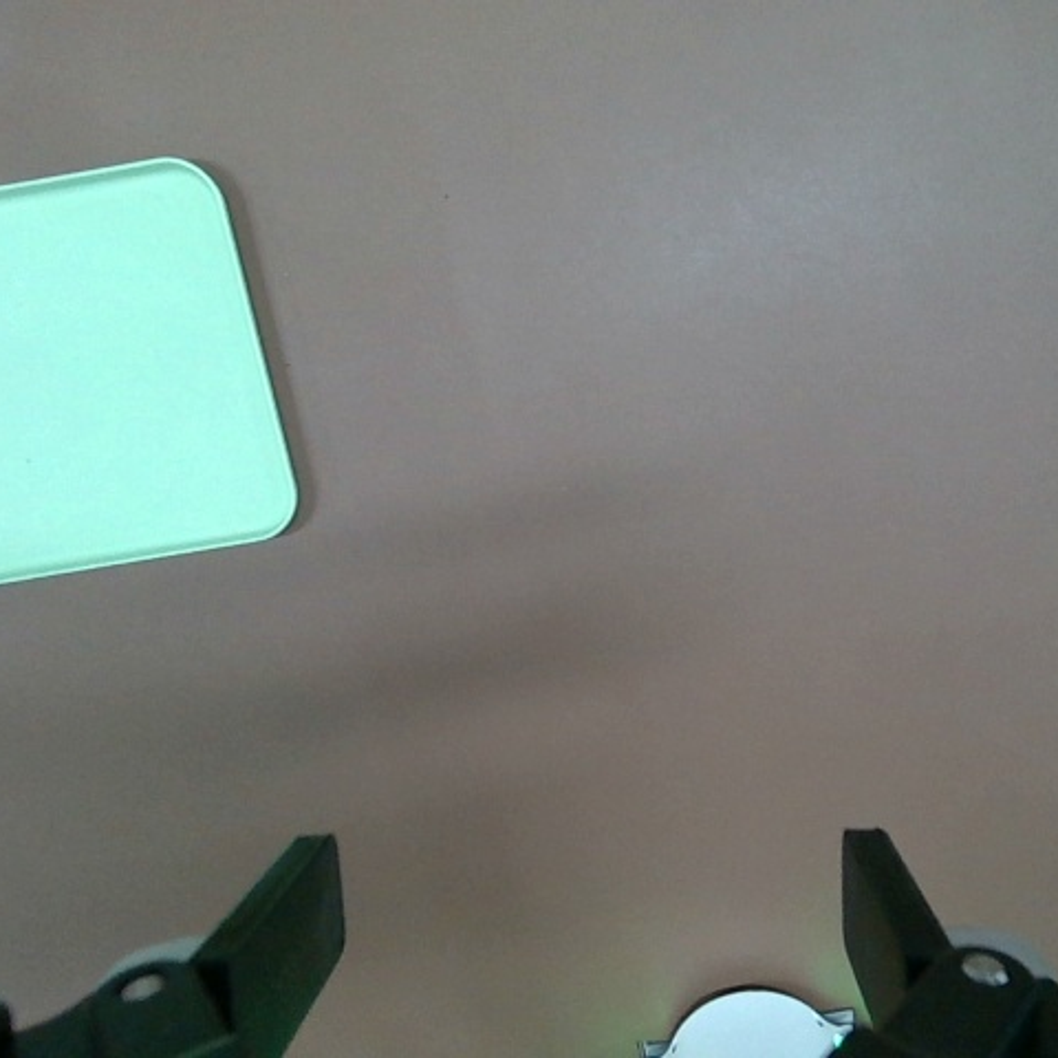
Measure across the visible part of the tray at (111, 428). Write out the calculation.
Actual size ~ 26.7 cm
Edges: (58, 177), (120, 560)
Apparent size = sqrt((120 - 58)**2 + (560 - 177)**2) = 388 px
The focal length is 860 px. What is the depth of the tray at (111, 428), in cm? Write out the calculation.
Distance from the camera = focal length * actual size / apparent size = 860 * 26.7 / 388 = 59.2 cm
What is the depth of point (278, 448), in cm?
61.1
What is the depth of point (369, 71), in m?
0.56
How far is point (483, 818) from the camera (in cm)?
68.0
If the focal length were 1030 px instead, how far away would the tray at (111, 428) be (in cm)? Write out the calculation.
Distance from the camera = focal length * actual size / apparent size = 1030 * 26.7 / 388 = 70.9 cm
